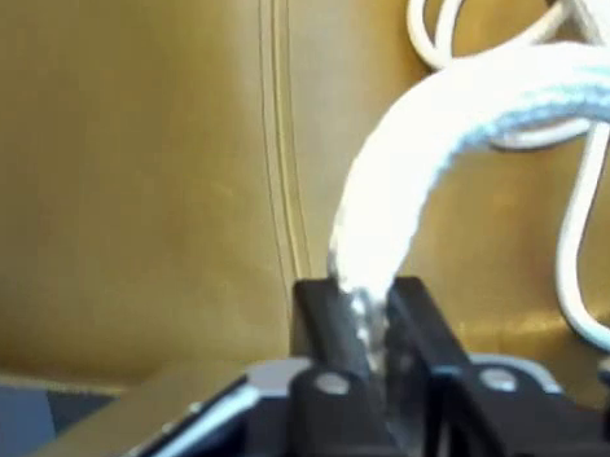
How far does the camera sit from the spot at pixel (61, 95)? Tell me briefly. Looks like 10.5 in.
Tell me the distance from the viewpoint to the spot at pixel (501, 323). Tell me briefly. 14.8 in from the camera.
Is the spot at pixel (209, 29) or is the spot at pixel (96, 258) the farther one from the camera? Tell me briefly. The spot at pixel (209, 29) is further away.
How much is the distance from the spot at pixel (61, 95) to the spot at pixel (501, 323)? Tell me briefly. 7.7 in or so.
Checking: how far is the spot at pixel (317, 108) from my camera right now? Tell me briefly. Around 15.2 in.
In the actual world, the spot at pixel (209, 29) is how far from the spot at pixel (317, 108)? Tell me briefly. I get 2.3 in.
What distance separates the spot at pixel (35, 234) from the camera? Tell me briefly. Close to 9.7 in.
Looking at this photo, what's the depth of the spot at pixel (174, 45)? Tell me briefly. I'd say 12.9 in.
